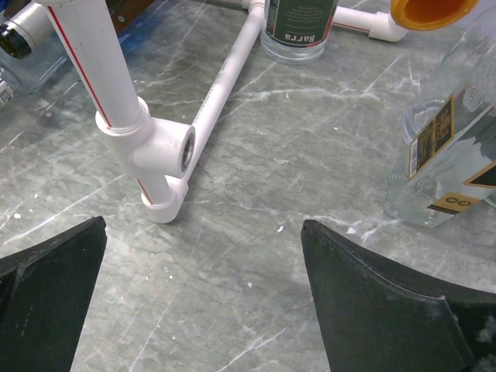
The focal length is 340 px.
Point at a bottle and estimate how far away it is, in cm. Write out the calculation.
Position in the image: (298, 18)
Edge pixels: (261, 32), (328, 32)
Size in pixels = 328 - 261 = 67 px
Physical size ≈ 8.7 cm
Depth = focal length · physical size / size in pixels = 340 · 8.7 / 67 = 44.1 cm
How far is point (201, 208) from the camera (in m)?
0.37
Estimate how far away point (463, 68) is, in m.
0.30
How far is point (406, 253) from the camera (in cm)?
34.4
